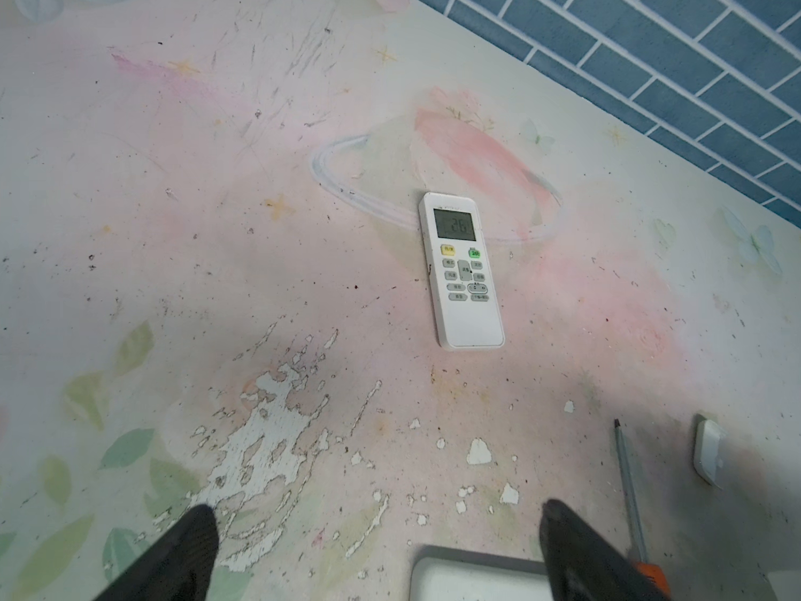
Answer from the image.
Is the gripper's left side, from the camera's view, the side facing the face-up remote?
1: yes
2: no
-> 2: no
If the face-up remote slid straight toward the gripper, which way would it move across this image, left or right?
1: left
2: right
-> 1: left
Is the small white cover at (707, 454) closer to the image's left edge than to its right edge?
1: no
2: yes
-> 1: no
